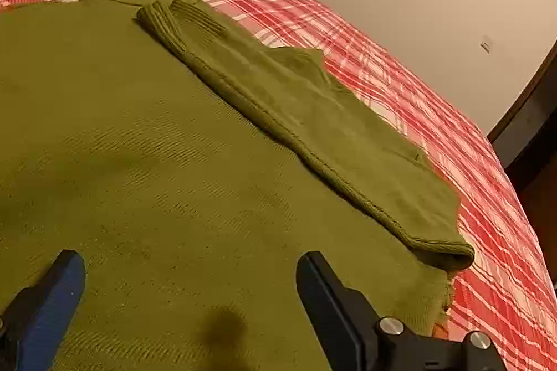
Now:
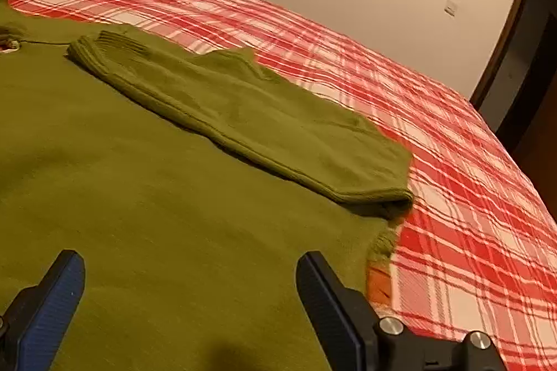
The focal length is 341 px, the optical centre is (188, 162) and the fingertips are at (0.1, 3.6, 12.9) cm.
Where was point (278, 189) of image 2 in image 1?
[359, 224]
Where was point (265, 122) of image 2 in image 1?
[342, 141]
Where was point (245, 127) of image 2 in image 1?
[327, 145]
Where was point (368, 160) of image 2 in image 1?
[431, 203]
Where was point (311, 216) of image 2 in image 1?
[386, 260]
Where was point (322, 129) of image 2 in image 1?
[390, 159]
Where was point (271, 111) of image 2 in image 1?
[346, 129]
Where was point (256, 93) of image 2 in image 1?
[330, 104]
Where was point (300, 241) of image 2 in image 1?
[375, 285]
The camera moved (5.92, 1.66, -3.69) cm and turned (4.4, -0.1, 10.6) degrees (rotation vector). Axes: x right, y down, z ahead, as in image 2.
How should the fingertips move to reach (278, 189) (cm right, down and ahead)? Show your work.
In image 1: (359, 224)
Lens distortion: too large to triangulate
Depth ≈ 24.0 cm
Right of the camera ≈ 6.5 cm
Down from the camera ≈ 1.9 cm
From the fingertips = (right, down, depth) − fingertips = (6.5, 1.9, 24.0) − (0.1, 3.6, 12.9) = (6.4, -1.7, 11.1) cm
Between the fingers? no
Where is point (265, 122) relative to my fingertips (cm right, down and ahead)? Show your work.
In image 1: (342, 141)
Lens distortion: too large to triangulate
Depth ≈ 30.3 cm
Right of the camera ≈ 6.9 cm
Down from the camera ≈ -3.7 cm
From the fingertips = (right, down, depth) − fingertips = (6.9, -3.7, 30.3) − (0.1, 3.6, 12.9) = (6.8, -7.3, 17.4) cm
Between the fingers? no
